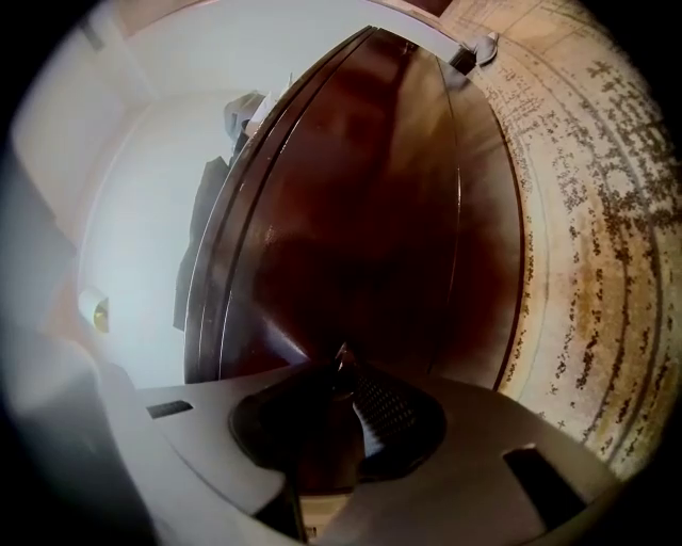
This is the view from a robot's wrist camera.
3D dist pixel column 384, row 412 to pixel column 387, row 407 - 5 mm
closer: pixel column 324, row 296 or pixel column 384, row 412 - pixel column 384, row 412
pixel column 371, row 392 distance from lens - 81 mm
